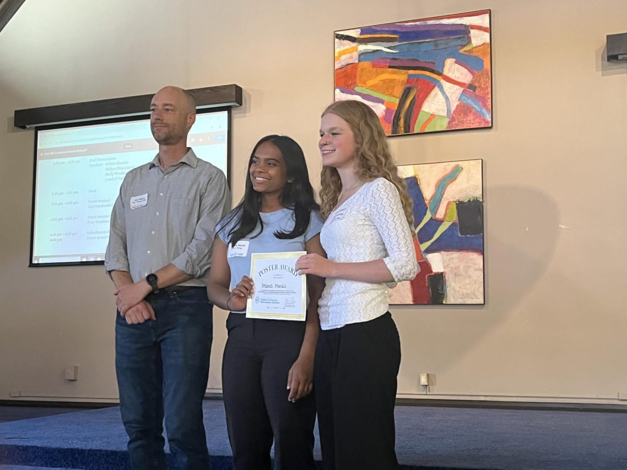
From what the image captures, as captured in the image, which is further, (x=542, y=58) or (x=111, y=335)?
(x=111, y=335)

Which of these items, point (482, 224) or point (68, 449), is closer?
point (68, 449)

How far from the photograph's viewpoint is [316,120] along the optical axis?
4949mm

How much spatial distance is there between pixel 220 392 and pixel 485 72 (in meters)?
2.95

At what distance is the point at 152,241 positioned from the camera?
89.5 inches

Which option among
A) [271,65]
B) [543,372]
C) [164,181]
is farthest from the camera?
[271,65]

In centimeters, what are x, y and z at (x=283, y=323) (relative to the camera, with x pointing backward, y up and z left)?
(-192, -25, 8)

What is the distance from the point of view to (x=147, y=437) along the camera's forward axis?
2.19 m

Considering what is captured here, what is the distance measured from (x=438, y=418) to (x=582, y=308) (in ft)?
3.96

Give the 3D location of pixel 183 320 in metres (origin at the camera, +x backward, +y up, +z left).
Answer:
(-2.16, -0.27, 0.41)

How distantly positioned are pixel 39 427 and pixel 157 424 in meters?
1.89

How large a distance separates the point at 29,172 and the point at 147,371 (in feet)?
13.4

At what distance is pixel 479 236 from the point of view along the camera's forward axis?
4.46m

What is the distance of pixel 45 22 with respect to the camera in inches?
227

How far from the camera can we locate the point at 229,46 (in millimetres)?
5258

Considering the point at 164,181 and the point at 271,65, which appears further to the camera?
the point at 271,65

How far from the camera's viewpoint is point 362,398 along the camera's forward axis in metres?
1.72

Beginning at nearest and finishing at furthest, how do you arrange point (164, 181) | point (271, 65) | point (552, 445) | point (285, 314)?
point (285, 314) → point (164, 181) → point (552, 445) → point (271, 65)

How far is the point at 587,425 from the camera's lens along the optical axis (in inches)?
139

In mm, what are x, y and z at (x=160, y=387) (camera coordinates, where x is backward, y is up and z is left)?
(-2230, -500, 502)

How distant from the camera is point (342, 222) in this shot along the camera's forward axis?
1.84m

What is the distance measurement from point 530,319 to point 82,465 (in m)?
2.80

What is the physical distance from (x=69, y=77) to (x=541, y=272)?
405 cm
